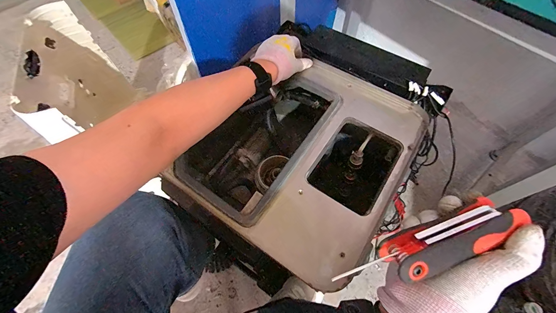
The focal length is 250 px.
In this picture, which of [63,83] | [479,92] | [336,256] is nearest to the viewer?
[336,256]

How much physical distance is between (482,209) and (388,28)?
4.321 ft

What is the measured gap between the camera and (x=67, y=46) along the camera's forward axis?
0.798m

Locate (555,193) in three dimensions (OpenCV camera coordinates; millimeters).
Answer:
(868, 117, 783)

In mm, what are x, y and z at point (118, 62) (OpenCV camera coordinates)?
(-909, -535, 1437)

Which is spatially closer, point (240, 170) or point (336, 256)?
point (336, 256)

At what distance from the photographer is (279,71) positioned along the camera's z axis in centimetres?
43.8

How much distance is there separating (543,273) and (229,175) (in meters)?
0.924

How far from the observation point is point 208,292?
2.812 ft

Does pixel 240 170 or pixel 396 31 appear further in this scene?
pixel 396 31

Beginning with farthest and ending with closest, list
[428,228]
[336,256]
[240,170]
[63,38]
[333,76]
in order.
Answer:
1. [63,38]
2. [240,170]
3. [333,76]
4. [336,256]
5. [428,228]

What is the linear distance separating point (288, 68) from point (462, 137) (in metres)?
1.128

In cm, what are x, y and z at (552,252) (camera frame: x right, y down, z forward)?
(76.9, 27.0, 70.1)

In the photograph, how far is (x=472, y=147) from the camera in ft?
3.744

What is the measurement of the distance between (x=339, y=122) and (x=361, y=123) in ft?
0.138

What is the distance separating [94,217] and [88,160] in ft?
0.210

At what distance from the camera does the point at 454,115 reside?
1.226 meters

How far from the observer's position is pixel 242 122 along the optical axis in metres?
0.602

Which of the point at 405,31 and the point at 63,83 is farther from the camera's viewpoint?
the point at 405,31

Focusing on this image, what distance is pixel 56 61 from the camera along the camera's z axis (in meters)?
0.796

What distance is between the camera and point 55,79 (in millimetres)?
688

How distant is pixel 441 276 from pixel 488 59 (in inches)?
52.69

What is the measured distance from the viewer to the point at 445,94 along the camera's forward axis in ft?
1.703
